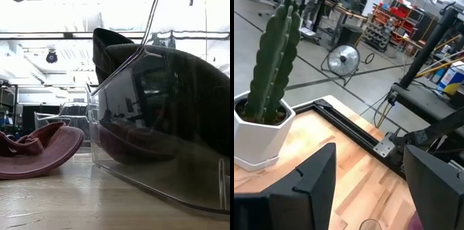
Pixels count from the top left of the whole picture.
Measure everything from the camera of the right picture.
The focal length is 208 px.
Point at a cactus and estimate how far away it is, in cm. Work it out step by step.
Pixel: (272, 70)
Endpoints: (256, 57), (292, 65)
Span in the image = sqrt((292 - 256)^2 + (65 - 57)^2) = 37 px
Real span: about 6.6 cm
Depth = focal length * real span / span in the image = 208 * 6.6 / 37 = 37.1 cm
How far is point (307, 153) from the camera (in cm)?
59.9
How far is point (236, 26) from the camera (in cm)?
318.2
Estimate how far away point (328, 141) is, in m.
0.682
